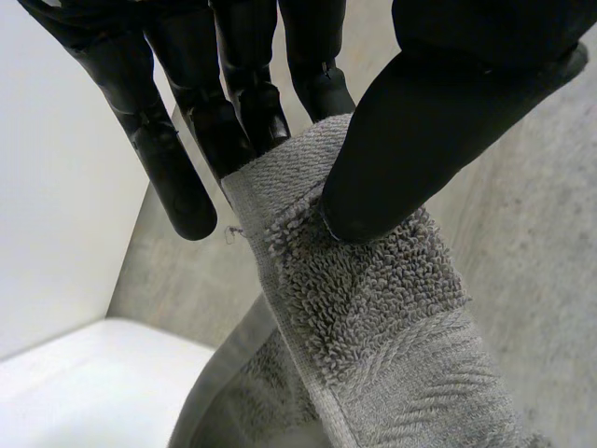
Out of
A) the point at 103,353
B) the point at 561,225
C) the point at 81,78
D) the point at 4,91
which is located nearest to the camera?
the point at 4,91

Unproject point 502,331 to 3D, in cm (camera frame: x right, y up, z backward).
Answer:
(36.1, -18.6, -64.7)

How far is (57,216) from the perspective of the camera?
46.0cm

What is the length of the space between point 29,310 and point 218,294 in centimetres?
28.7

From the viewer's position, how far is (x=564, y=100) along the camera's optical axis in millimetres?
646

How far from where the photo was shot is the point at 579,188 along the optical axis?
0.643 meters

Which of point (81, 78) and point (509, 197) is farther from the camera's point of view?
point (509, 197)

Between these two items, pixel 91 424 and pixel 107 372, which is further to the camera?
pixel 107 372

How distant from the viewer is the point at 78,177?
477 mm

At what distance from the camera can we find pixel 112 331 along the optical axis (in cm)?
60.7

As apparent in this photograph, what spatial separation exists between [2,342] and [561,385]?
0.852 meters

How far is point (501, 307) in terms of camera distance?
25.48 inches

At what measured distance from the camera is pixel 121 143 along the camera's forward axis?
1.792 feet

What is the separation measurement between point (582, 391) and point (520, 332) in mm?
146

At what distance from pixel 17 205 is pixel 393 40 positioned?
0.635 metres

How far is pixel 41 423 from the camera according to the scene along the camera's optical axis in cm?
35.5

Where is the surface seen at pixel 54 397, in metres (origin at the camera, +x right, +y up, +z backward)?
(-0.268, -0.186, -0.397)

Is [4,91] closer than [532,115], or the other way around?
[4,91]

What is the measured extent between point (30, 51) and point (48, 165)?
0.123m

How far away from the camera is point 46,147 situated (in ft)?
1.344

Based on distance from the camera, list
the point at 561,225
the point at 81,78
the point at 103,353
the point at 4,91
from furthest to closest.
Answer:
the point at 561,225 > the point at 103,353 > the point at 81,78 > the point at 4,91

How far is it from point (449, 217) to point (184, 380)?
0.510 meters

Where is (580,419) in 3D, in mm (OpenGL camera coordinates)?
(494, -338, -639)
